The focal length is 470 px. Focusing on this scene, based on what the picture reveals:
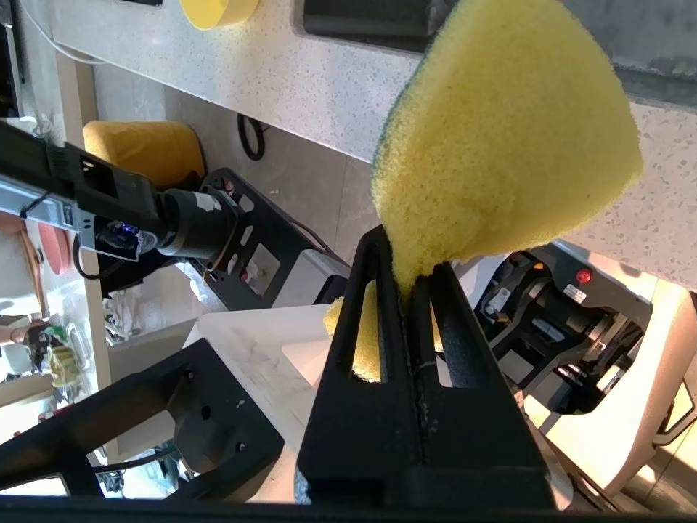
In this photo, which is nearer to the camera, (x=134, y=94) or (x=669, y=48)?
(x=669, y=48)

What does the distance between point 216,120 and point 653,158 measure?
2.234m

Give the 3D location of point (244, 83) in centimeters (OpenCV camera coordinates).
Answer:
(-12.3, -21.0, 55.4)

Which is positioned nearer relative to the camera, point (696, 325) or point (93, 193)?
point (93, 193)

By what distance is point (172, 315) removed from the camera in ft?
10.527

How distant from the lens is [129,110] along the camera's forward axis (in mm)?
2946

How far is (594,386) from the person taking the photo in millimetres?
1041

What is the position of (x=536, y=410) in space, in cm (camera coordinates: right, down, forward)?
(46.3, 36.8, 114.1)

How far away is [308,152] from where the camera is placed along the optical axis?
1.846 m

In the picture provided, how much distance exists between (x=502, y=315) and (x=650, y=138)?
87.3 cm

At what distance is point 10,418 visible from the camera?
343.9 centimetres

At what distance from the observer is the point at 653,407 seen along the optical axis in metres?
0.901

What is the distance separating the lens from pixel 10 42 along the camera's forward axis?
1136 millimetres

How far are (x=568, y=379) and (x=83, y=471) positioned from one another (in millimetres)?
1089

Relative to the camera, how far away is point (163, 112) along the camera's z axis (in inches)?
102.81

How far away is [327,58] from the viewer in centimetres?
44.8

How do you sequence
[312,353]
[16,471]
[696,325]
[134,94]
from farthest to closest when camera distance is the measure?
[134,94]
[696,325]
[312,353]
[16,471]

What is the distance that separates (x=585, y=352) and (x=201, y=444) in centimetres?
95.3

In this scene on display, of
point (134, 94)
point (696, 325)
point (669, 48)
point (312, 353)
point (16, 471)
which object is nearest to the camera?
point (16, 471)

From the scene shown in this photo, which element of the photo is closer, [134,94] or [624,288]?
[624,288]

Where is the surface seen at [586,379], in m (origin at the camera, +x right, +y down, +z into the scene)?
(0.554, 0.275, 1.075)

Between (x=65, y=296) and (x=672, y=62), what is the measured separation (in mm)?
1589

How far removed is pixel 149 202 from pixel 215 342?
0.291 metres
